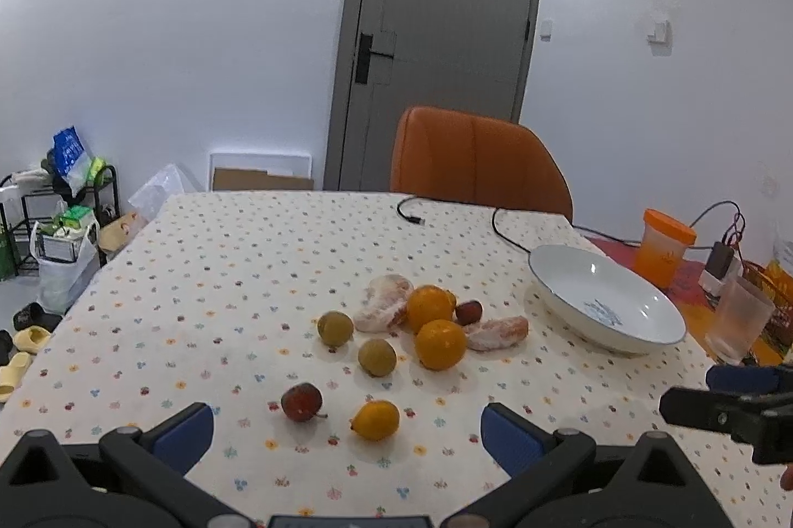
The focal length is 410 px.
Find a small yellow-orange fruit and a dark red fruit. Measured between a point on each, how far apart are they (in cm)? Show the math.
Small yellow-orange fruit: at (376, 419), depth ≈ 23.6 cm
Dark red fruit: at (302, 402), depth ≈ 23.9 cm
Offset across the image ≈ 4.5 cm
Depth offset = 23.9 - 23.6 = 0.3 cm
Total distance = √(offset across the image² + depth offset²) = √(4.5² + 0.3²) = 4.5 cm
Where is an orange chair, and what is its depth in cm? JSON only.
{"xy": [475, 163], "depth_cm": 81.7}
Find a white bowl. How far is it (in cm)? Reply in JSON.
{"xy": [645, 327], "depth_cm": 39.0}
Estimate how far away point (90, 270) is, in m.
1.497
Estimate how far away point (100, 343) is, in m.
0.280
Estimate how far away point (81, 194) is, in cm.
151.7
